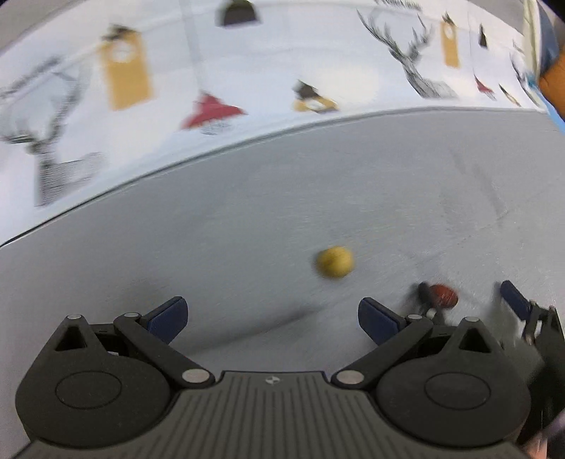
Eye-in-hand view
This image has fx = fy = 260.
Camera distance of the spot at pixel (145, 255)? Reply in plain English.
That's 223 mm.
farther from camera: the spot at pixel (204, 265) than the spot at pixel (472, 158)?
No.
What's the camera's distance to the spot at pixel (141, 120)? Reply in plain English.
292 mm or so.
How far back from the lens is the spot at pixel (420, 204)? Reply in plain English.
Roughly 250 mm.
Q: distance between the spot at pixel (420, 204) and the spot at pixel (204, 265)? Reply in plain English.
approx 227 mm
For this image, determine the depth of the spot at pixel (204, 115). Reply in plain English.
Around 306 mm.
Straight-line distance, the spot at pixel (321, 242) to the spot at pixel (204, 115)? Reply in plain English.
My estimate is 221 mm.
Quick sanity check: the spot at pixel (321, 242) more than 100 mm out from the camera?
Yes.
